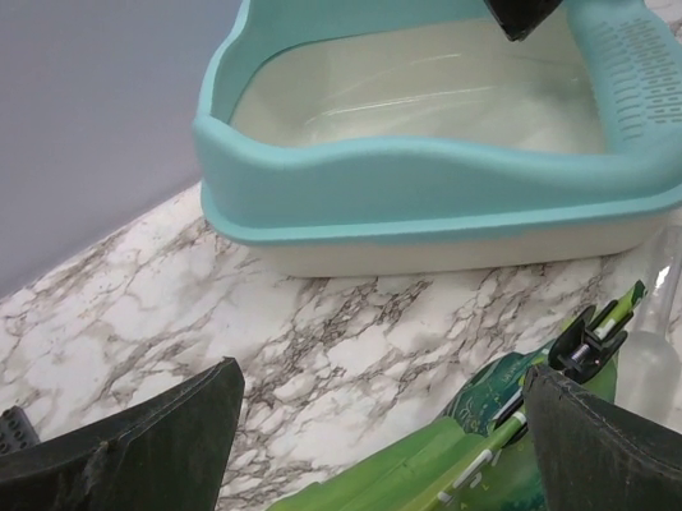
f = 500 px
[request] Determine whether the black clip located at column 590, row 345 is within 2 inches of the end-effector fingertips. Reply YES or NO.
[reply] NO
